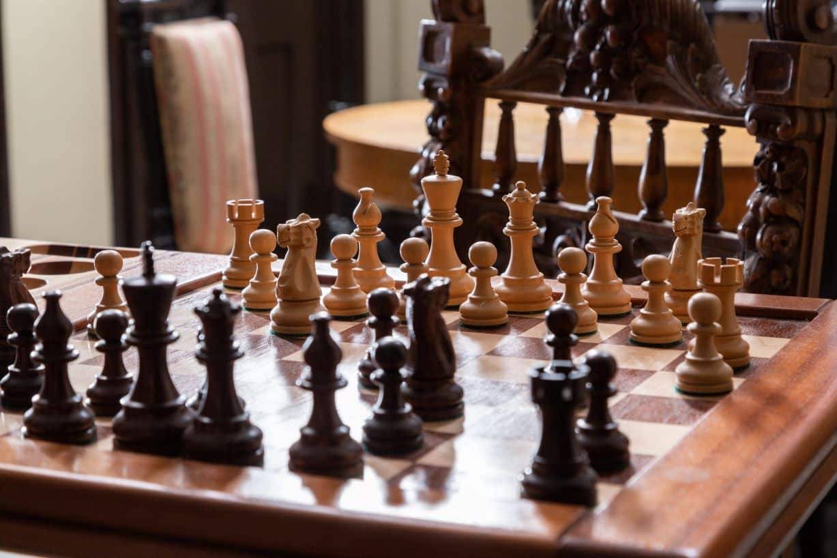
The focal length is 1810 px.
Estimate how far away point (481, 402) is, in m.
1.676
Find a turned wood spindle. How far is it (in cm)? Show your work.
Position in the image: (711, 179)
Opposite edges: (710, 232), (712, 124)
Size in the image = √((712 - 710)² + (232 - 124)²) = 108 px
Actual size ≈ 13.9 cm
Distance from the camera = focal length × actual size / size in the image = 1810 × 13.9 / 108 = 233.0 cm
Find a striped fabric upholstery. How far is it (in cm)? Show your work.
Position in the image: (204, 127)
Opposite edges: (198, 20), (211, 251)
Size in the image = √((211 - 198)² + (251 - 20)²) = 231 px
Actual size ≈ 51.6 cm
Distance from the camera = focal length × actual size / size in the image = 1810 × 51.6 / 231 = 404.3 cm
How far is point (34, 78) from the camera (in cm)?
373.4
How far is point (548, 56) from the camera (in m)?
2.503
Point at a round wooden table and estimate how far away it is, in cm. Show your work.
Position in the image: (404, 136)
Opposite edges: (327, 136), (752, 166)
Size in the image = √((752 - 327)² + (166 - 136)²) = 426 px
Actual size ≈ 73.0 cm
Distance from the camera = focal length × actual size / size in the image = 1810 × 73.0 / 426 = 310.2 cm
